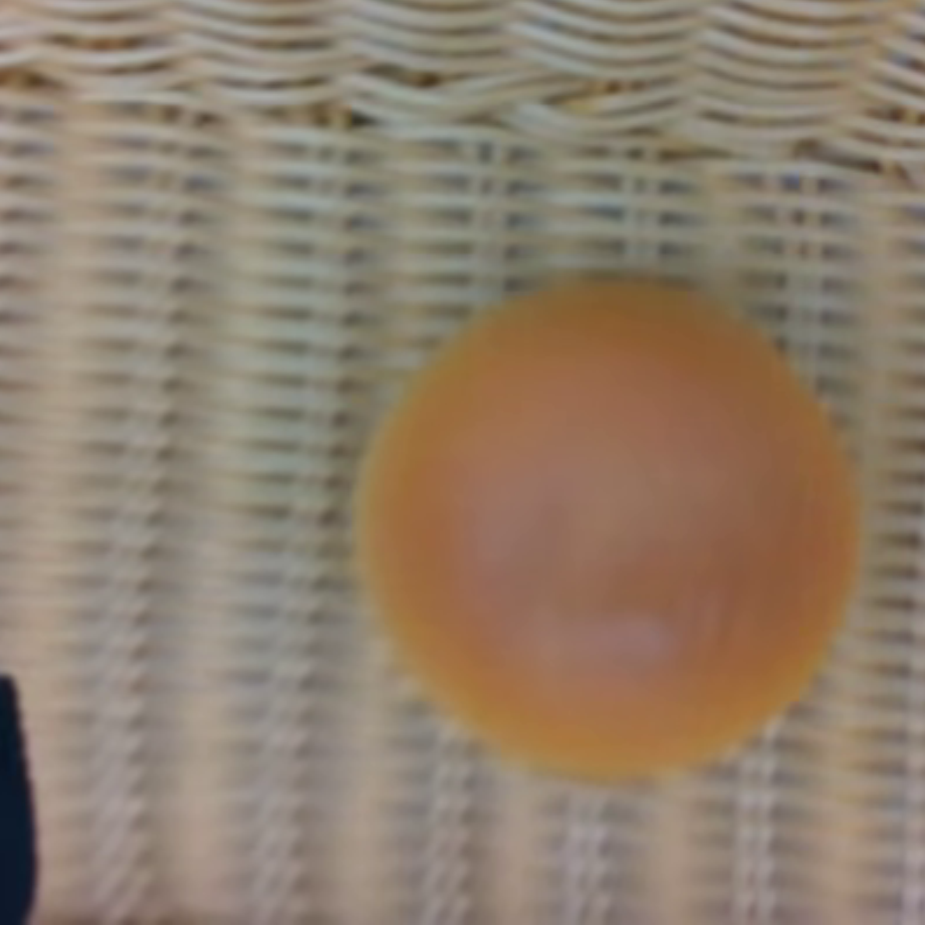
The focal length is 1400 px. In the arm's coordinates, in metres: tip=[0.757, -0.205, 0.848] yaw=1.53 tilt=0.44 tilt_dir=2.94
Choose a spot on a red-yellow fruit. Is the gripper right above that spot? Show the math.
Red-yellow fruit: at (606, 523)
Going straight down, the gripper lands at: (498, 632)
Error right in the picture ≈ 0.012 m
Error up in the picture ≈ 0.015 m
Picture right, in the arm's axes = (cos(yaw), sin(yaw)) = (cos(1.53), sin(1.53)) = (0.041, 0.999)
Picture up, in the arm's axes = (-sin(yaw), cos(yaw)) = (-0.999, 0.041)
Move = error right × picture right + error up × picture up = 0.012 × (0.041, 0.999) + 0.015 × (-0.999, 0.041) = (-0.014, 0.013) m
New position = tip + move = (0.757, -0.205) + (-0.014, 0.013) = (0.743, -0.192) m
Distance to move = √((-0.014)² + 0.013²) = 0.019 m
Lined up (within 0.02 m)? 0.019 < 0.02, so yes
